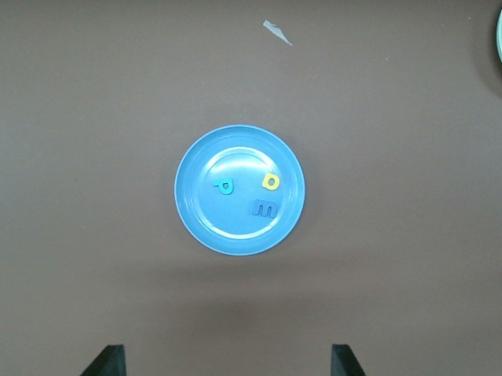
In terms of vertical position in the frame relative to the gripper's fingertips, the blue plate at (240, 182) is further up.
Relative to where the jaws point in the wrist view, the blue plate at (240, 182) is 0.087 metres up.
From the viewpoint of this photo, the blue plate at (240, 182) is 0.547 metres away.
